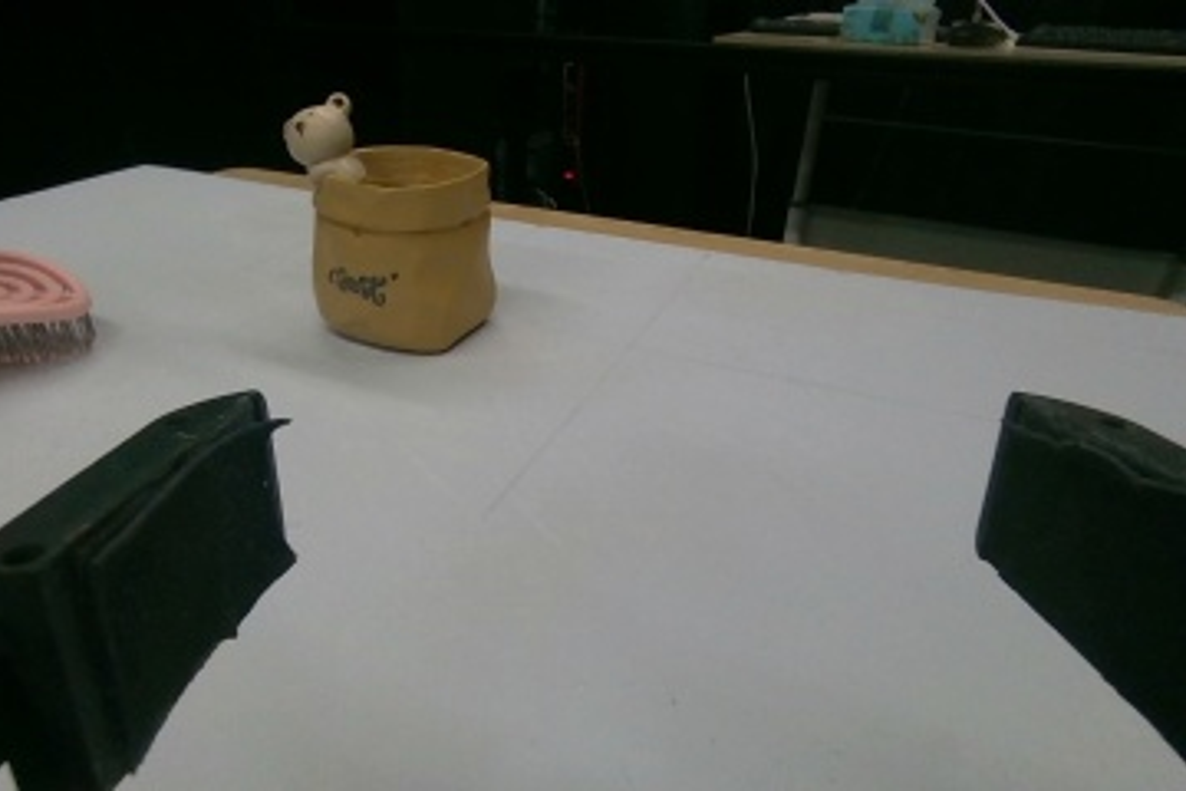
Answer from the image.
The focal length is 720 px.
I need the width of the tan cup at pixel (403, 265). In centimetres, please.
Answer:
~7.6 centimetres.
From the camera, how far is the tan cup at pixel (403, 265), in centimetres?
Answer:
~30.3 centimetres.
